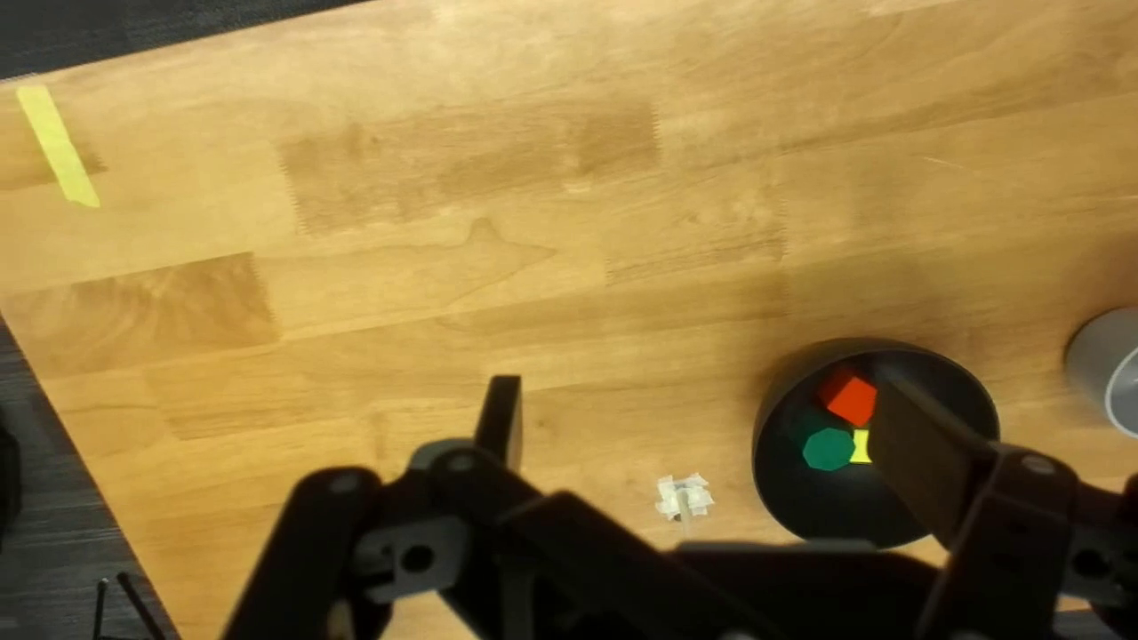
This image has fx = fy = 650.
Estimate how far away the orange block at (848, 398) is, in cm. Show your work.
Actual size ~ 3.4 cm
Edges: (835, 414), (864, 379)
Apparent size = sqrt((864 - 835)**2 + (414 - 379)**2) = 45 px
Distance from the camera = focal length * actual size / apparent size = 650 * 3.4 / 45 = 49.1 cm
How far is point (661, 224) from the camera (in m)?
0.48
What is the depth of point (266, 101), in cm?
46.2
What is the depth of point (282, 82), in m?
0.46
